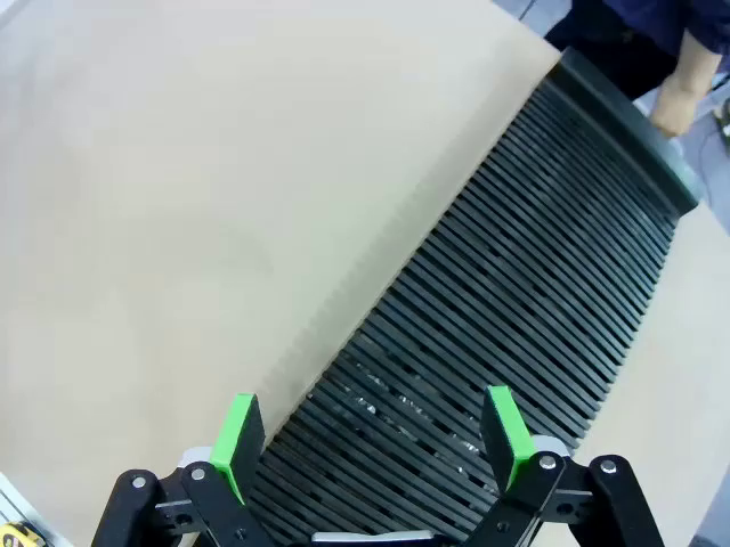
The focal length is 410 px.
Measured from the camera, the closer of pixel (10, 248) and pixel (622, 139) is pixel (10, 248).
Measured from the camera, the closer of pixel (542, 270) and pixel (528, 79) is pixel (542, 270).
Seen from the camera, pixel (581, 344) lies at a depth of 26 centimetres.
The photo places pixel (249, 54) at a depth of 28 centimetres.
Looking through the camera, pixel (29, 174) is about 24 centimetres away.
